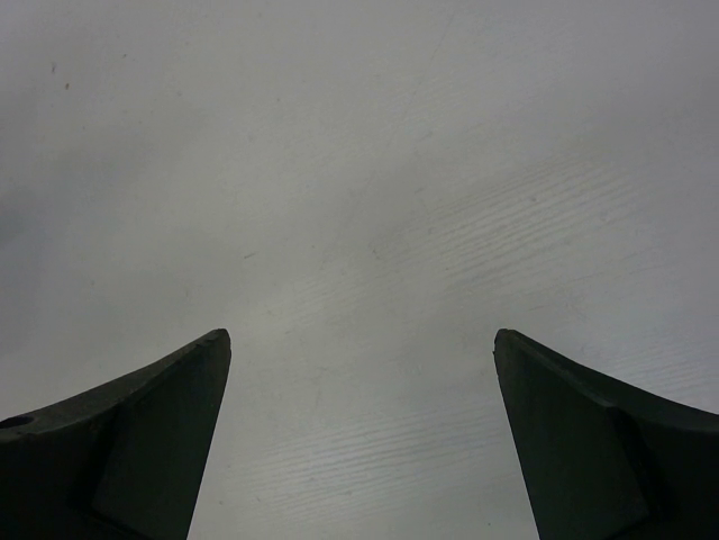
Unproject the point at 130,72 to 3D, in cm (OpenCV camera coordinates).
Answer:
(-19.6, -16.8, 36.0)

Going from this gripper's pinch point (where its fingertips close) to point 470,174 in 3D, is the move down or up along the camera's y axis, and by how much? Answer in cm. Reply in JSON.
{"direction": "up", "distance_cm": 7.8}

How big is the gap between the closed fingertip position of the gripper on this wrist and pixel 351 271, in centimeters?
14.0

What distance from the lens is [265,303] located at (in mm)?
309

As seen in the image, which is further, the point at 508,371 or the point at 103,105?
the point at 103,105

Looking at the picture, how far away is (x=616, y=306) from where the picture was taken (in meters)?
0.233

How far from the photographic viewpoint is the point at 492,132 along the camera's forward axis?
0.846ft

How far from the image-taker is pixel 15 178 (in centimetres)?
41.0

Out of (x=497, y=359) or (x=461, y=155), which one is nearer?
(x=497, y=359)

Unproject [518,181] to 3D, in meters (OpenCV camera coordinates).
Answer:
(0.086, -0.055, 0.253)

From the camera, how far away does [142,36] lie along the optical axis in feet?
1.172

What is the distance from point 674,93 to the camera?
0.740 ft

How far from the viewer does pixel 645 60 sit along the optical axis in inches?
9.07

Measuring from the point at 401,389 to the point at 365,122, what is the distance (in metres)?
0.172

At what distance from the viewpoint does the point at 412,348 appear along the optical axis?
10.70 inches

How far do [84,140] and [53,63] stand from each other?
8.6 centimetres

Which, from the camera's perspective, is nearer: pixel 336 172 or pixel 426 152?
pixel 426 152

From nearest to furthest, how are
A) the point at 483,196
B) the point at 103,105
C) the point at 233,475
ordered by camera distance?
the point at 483,196 < the point at 233,475 < the point at 103,105

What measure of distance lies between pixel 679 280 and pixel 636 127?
0.083 m

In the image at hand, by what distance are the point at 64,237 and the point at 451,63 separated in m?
0.351

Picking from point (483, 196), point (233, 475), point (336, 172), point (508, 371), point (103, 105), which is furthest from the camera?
point (103, 105)

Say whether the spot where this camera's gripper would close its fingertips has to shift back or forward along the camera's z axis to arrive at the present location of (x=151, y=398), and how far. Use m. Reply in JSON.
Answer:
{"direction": "back", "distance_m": 0.056}

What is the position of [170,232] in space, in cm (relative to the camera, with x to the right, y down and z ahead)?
(-15.4, -3.5, 34.1)

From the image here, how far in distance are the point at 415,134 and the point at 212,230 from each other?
162mm

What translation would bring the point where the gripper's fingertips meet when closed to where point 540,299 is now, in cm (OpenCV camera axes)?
(9.8, -0.5, 9.8)

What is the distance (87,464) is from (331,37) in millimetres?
295

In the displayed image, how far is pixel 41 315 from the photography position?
39.3 centimetres
